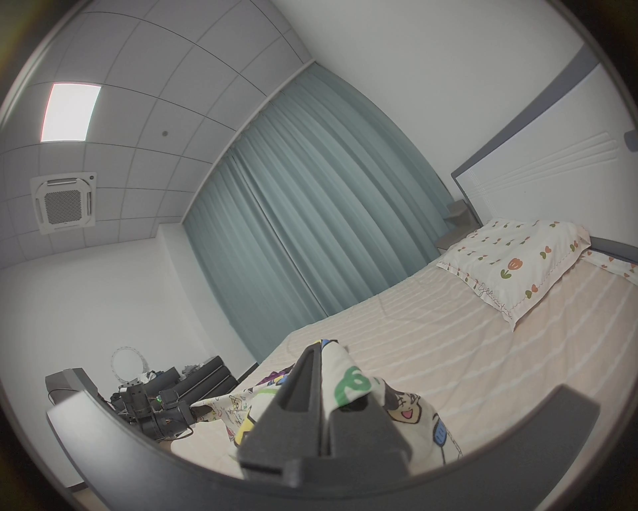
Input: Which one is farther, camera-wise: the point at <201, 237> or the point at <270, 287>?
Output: The point at <201, 237> is the more distant one.
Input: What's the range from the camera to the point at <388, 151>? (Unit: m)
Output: Estimated at 1.35 m.
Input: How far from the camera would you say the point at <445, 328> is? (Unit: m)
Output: The depth is 0.48 m.
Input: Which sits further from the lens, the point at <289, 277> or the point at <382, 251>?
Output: The point at <289, 277>, I'd say.
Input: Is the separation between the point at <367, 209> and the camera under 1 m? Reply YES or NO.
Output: NO
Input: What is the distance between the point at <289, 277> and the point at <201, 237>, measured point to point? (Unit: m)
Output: My estimate is 1.77 m.
